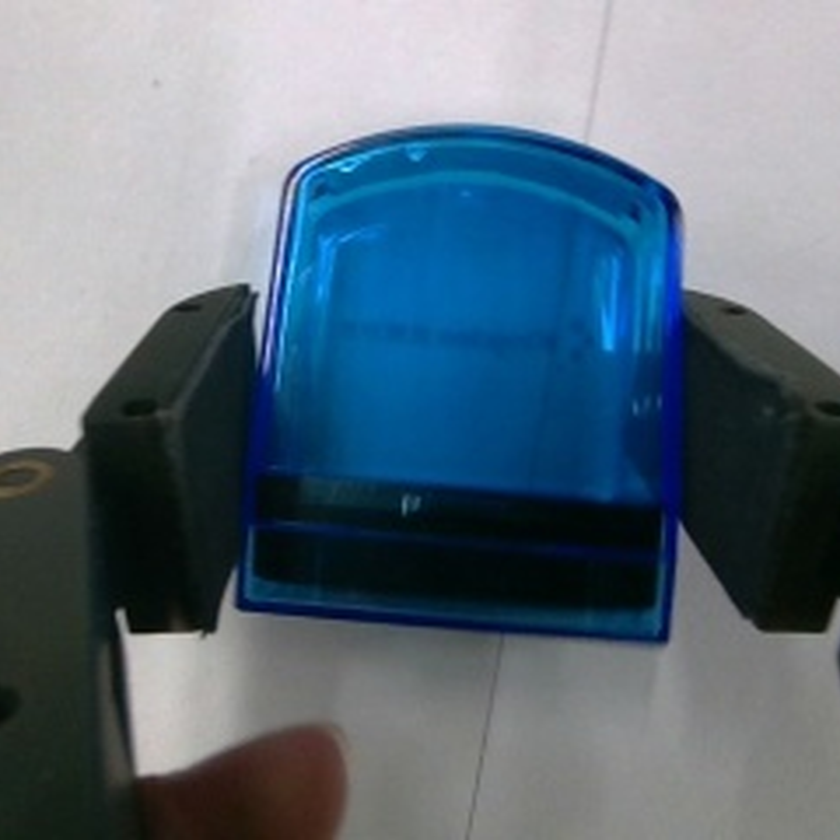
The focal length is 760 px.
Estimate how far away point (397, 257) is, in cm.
8.6
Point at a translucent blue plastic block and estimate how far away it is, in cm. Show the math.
Position in the image: (467, 456)
Endpoints: (452, 626), (490, 130)
Span in pixels = √((490 − 452)² + (626 − 130)²) = 497 px
True span ≈ 5.6 cm
Distance = focal length × true span / span in pixels = 760 × 5.6 / 497 = 8.6 cm
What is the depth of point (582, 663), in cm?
10.7
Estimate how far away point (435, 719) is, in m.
0.108
